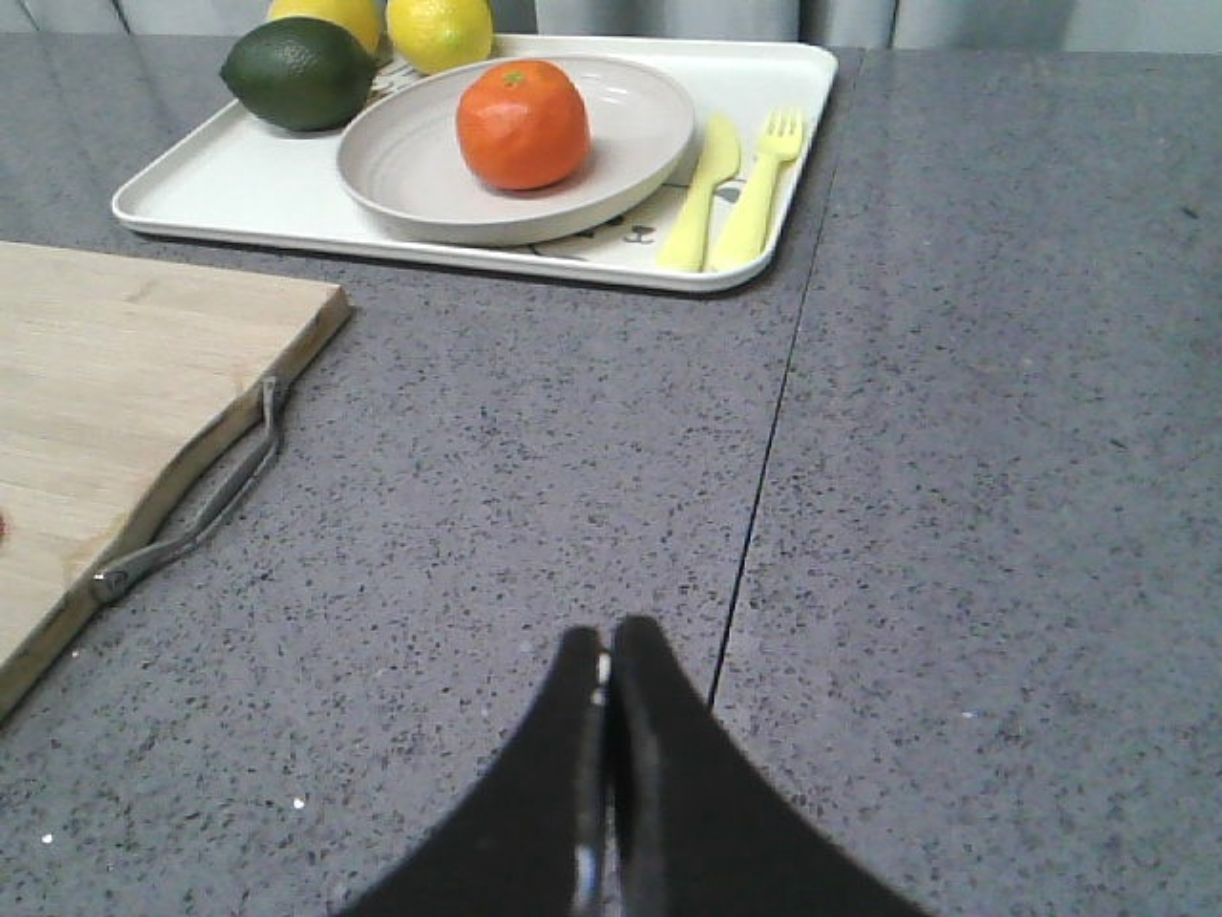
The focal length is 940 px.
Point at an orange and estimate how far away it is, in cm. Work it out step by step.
Location: (524, 125)
Edge pixels: (509, 61), (535, 188)
Size in pixels = √((535 - 509)² + (188 - 61)²) = 130 px
Real size ≈ 6.8 cm
Depth = focal length · real size / size in pixels = 940 · 6.8 / 130 = 49.2 cm
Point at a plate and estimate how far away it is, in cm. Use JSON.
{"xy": [401, 163], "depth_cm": 56.1}
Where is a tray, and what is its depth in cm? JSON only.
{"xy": [239, 180], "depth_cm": 56.6}
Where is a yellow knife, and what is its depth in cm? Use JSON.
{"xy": [680, 253], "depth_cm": 45.8}
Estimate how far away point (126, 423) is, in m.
0.387
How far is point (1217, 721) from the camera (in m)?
0.271
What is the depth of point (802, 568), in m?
0.323
